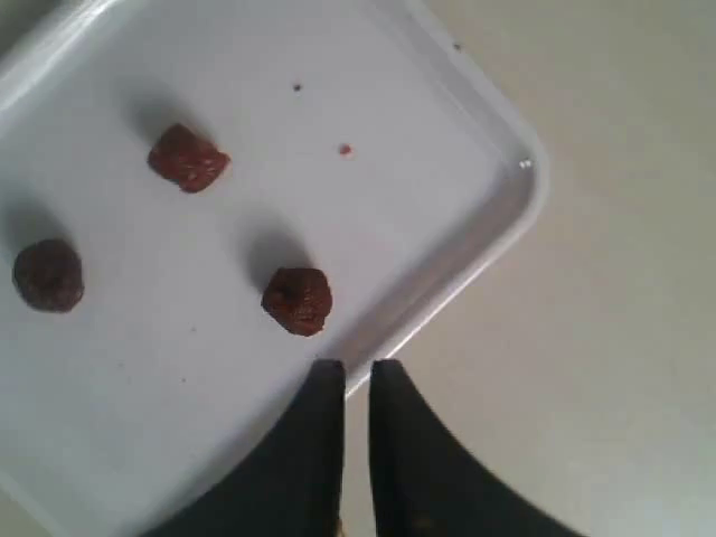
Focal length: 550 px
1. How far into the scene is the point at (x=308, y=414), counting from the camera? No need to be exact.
91 mm
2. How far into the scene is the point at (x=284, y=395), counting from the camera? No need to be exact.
243 mm
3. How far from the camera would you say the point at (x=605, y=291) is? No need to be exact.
243 mm
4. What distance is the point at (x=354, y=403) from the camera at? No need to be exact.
243 mm
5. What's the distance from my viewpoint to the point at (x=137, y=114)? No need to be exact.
232 mm
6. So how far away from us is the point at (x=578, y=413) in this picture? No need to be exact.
246 mm
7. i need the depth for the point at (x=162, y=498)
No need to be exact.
244 mm
